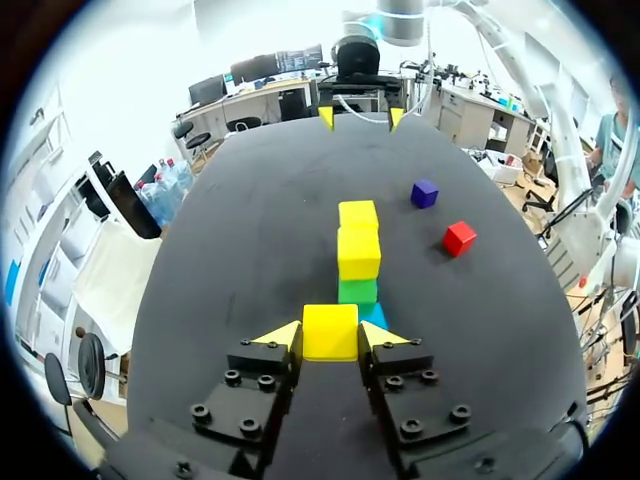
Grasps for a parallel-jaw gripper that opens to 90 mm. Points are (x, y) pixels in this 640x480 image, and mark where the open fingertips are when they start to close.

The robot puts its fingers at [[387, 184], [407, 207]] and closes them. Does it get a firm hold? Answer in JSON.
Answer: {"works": false, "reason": "misses"}

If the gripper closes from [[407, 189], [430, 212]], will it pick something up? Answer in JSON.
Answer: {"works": true}

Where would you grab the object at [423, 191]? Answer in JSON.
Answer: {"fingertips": [[409, 186], [439, 210]]}

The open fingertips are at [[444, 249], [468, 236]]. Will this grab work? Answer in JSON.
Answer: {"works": true}

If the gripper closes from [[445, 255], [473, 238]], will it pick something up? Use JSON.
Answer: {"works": true}

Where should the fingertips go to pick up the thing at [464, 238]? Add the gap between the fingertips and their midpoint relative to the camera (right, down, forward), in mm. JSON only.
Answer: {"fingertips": [[442, 228], [468, 261]], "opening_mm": 62, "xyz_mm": [166, 0, 244]}

